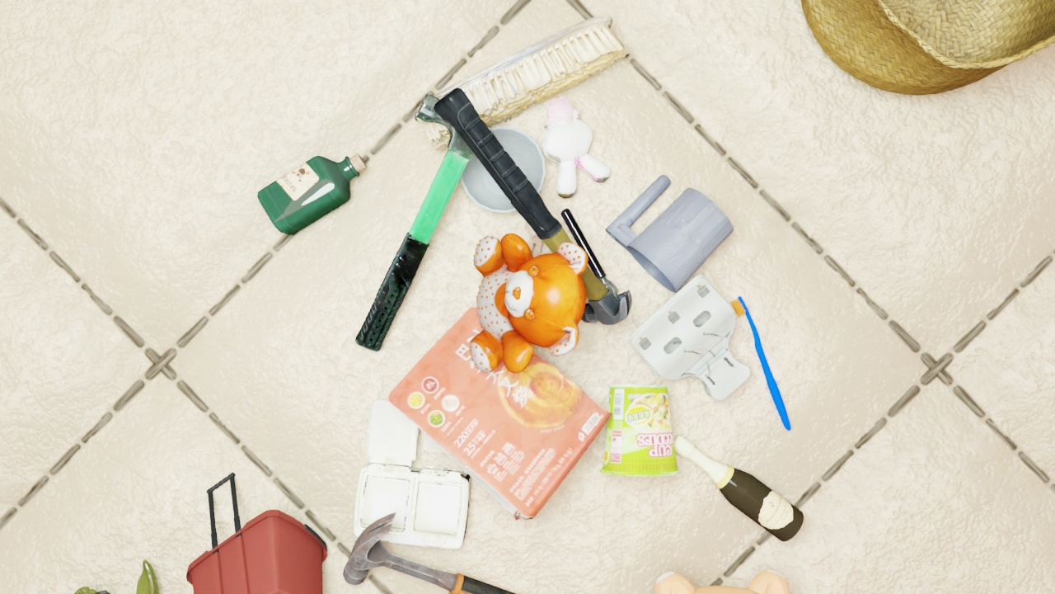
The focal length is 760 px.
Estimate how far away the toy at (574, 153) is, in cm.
94.8
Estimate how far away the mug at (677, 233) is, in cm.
93.9
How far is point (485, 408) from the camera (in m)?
0.870
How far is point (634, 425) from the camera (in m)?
0.883
